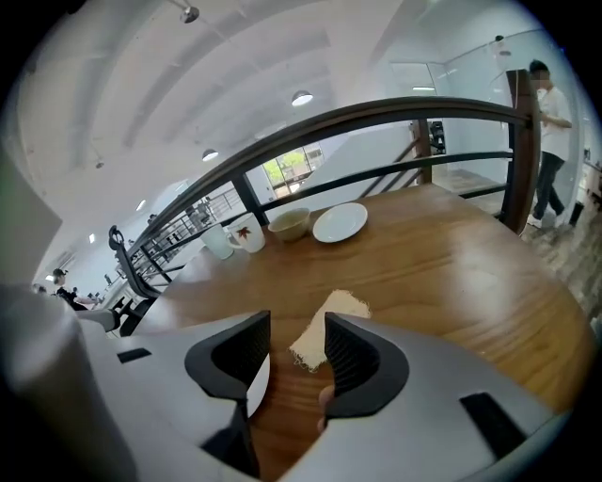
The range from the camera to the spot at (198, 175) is 327 cm.
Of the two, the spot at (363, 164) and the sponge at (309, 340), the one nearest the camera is the sponge at (309, 340).
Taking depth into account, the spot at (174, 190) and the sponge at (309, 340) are 482 cm apart.
